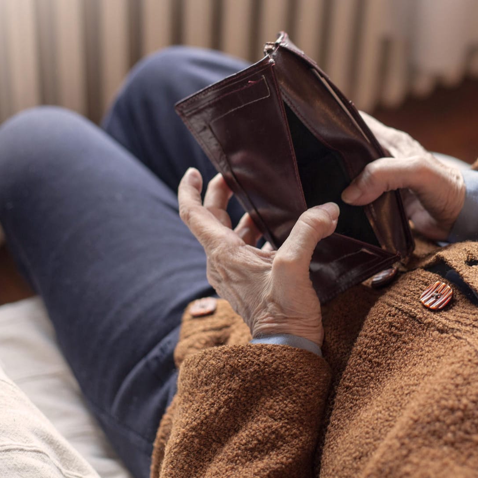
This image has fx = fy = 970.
[request] How much distance separates the camera from the brown leather wallet at (298,161)?
[reply] Approximately 715 mm.
[request] What's the distance from my viewpoint to the spot at pixel (413,319)?
[reply] 690 mm.
[request] Which is farther from the spot the photo was taken from, the spot at pixel (274,398) or the spot at pixel (134,194)?
[reply] The spot at pixel (134,194), I'd say.
[request] Tell me the distance from the camera to the spot at pixel (2,166).
[reply] Roughly 889 mm.
[request] The spot at pixel (134,194) is how far from the brown leather wallet at (298,161)?
[reply] Around 217 mm.
